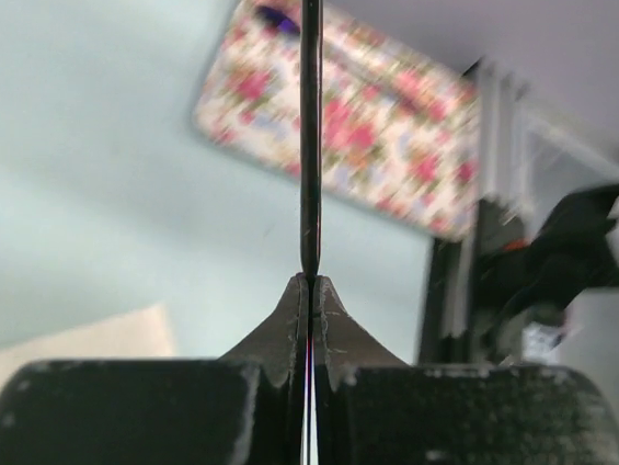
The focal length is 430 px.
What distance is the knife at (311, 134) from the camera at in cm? 13.8
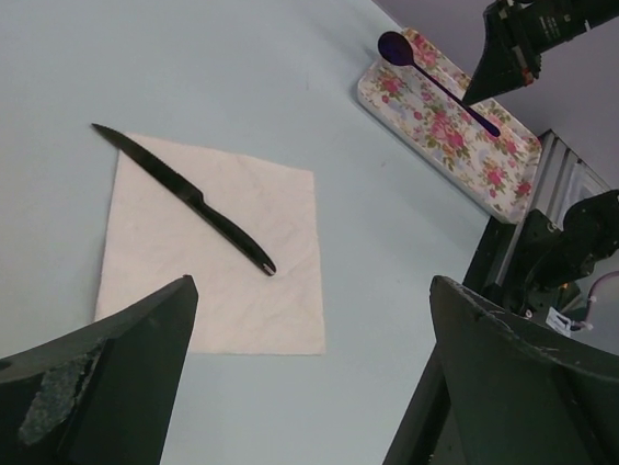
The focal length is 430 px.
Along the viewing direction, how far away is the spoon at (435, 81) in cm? 65.0
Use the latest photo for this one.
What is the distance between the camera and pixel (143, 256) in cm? 36.9
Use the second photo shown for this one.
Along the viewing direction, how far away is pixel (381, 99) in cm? 58.7
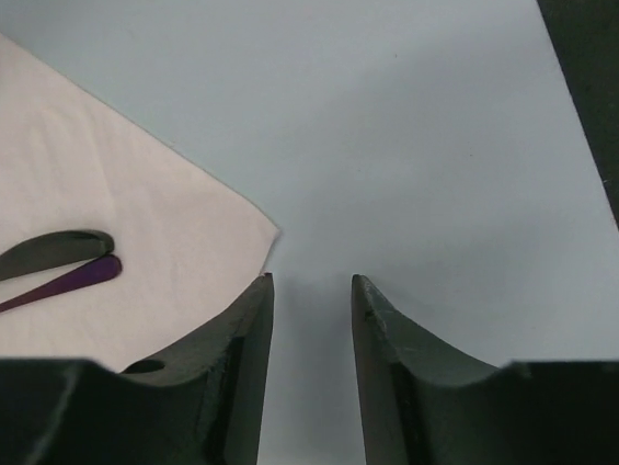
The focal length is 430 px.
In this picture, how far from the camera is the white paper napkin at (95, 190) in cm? 19.5
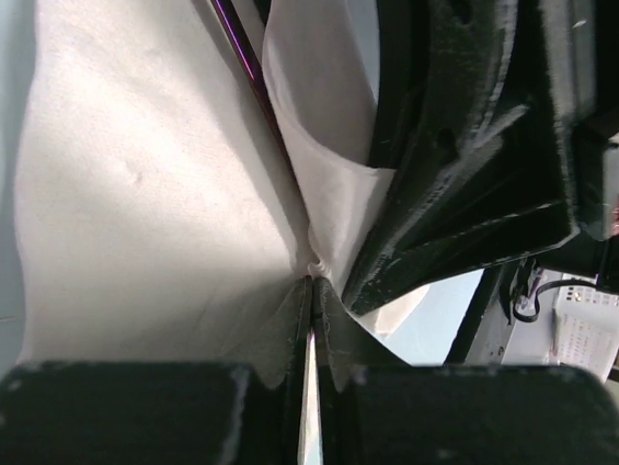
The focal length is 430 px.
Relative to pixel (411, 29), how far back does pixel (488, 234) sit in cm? 4.7
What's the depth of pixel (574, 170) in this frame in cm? 11.2
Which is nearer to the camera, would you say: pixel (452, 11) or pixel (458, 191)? pixel (452, 11)
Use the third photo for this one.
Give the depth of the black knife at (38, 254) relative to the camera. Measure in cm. 21.2
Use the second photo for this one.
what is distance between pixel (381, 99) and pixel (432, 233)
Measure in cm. 20.0
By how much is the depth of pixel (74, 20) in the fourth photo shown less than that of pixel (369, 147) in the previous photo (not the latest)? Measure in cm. 6.1
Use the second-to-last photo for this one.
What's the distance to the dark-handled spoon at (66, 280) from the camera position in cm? 21.4
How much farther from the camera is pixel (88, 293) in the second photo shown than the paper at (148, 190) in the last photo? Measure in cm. 24.1
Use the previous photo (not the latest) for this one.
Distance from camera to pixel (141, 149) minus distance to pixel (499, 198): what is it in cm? 4.9
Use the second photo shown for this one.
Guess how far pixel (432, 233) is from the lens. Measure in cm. 52.8
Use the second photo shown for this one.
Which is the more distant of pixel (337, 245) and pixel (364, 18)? pixel (364, 18)
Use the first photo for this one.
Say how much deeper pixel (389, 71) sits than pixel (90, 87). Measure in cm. 14.4
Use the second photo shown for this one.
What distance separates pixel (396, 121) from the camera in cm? 58.0
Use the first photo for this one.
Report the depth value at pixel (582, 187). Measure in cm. 56.8
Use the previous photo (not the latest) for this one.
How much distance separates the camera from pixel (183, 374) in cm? 6.9
